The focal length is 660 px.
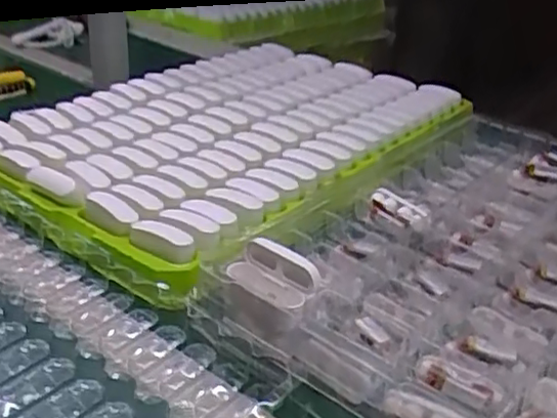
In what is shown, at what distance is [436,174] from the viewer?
69.1 cm

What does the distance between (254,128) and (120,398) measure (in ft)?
1.290

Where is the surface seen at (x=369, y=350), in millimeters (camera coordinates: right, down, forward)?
(64, 100, 463)

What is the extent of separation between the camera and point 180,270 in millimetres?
533

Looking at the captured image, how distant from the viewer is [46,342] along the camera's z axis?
1.549 ft

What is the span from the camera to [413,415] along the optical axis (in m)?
0.426

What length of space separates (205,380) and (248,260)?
0.091 meters

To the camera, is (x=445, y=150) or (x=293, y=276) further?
(x=445, y=150)

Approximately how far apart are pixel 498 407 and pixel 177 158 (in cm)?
41.2

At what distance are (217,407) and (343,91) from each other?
21.64 inches

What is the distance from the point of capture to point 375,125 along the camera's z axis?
0.838 m

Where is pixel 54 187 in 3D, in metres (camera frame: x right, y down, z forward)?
(-0.219, -0.021, 0.637)

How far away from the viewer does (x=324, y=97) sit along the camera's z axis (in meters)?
0.866

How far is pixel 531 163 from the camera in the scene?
0.662m

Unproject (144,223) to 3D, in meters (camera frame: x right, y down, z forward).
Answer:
(-0.115, 0.013, 0.561)

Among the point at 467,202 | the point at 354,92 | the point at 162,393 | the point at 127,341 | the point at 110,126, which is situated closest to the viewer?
the point at 162,393

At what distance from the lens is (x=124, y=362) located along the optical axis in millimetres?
454

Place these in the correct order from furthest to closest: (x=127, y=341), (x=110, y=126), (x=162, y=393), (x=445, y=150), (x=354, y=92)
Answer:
1. (x=354, y=92)
2. (x=110, y=126)
3. (x=445, y=150)
4. (x=127, y=341)
5. (x=162, y=393)

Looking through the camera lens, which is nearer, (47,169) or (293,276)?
(293,276)

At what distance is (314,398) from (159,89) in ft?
1.890

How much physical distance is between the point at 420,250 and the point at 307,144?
0.724 feet

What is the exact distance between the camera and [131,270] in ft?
1.738

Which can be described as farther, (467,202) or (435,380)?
(467,202)
